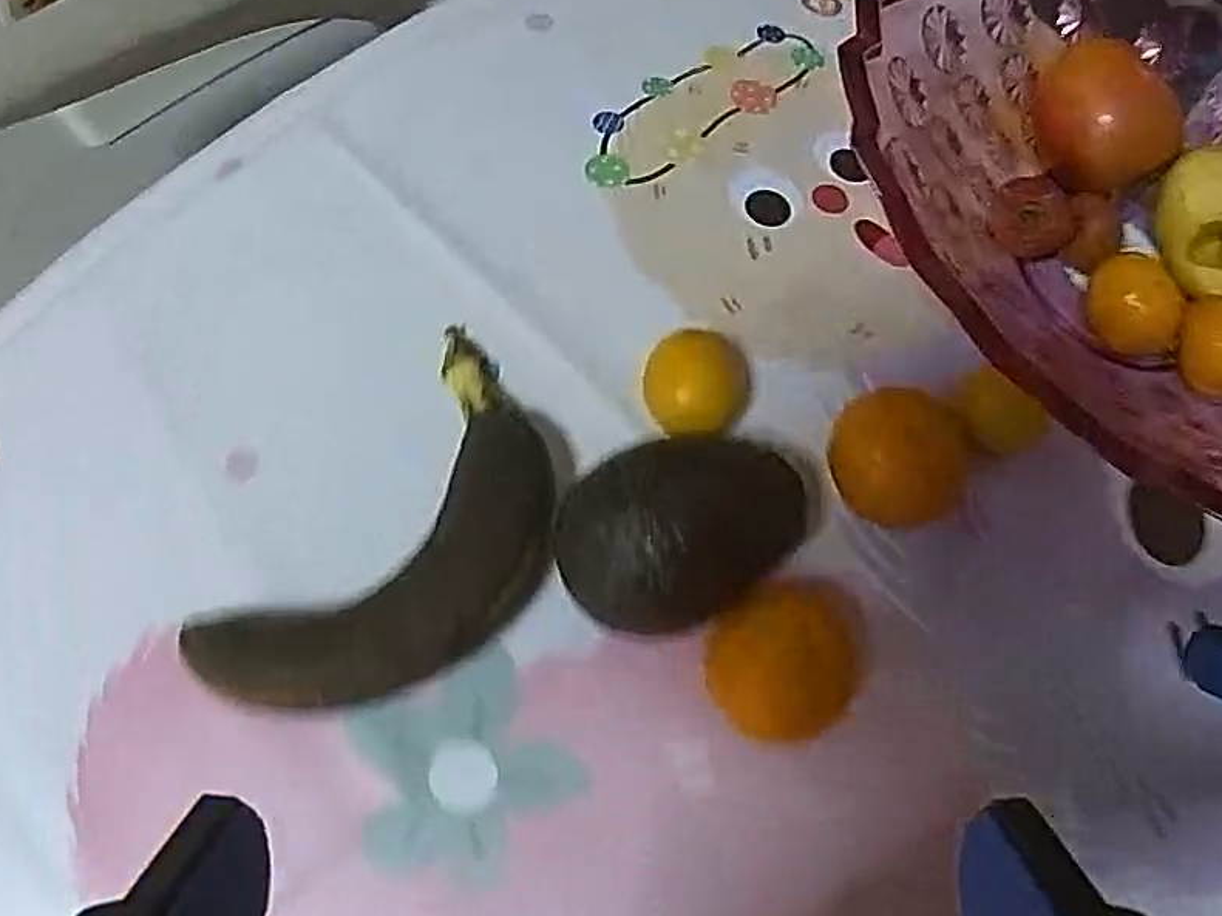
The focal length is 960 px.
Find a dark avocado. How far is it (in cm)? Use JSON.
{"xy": [672, 529], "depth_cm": 25.9}
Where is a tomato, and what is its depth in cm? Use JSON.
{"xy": [1111, 124], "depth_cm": 30.4}
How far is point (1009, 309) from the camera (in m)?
0.325
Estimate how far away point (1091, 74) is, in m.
0.303
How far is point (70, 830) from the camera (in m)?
0.274
